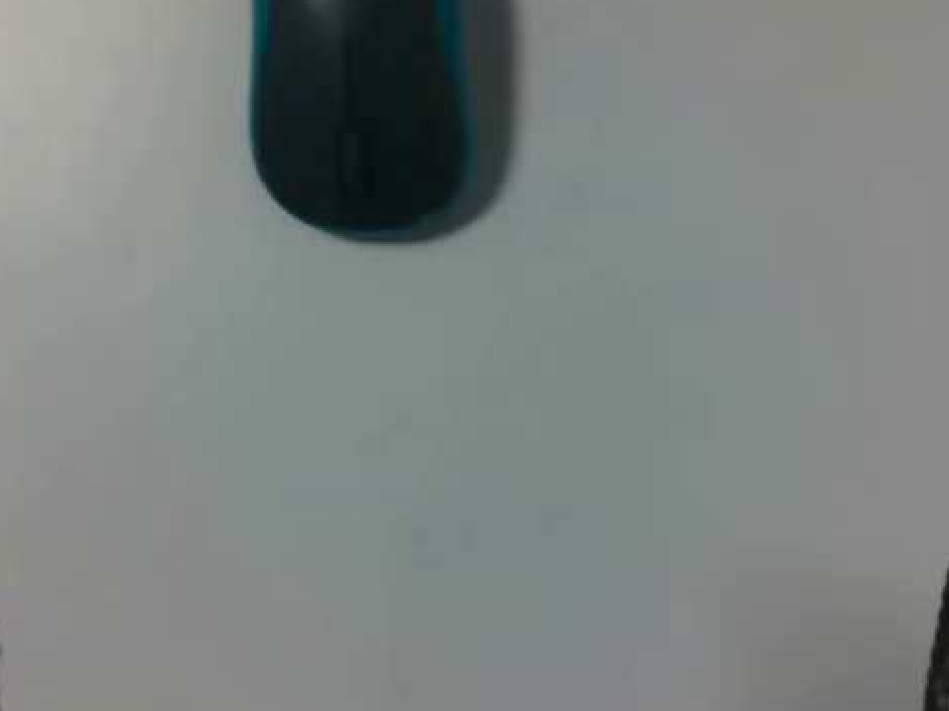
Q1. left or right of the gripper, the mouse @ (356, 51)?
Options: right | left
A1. left

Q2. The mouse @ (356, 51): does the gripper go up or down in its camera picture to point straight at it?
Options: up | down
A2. up

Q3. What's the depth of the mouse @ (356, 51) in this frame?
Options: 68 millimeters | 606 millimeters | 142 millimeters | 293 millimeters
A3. 293 millimeters

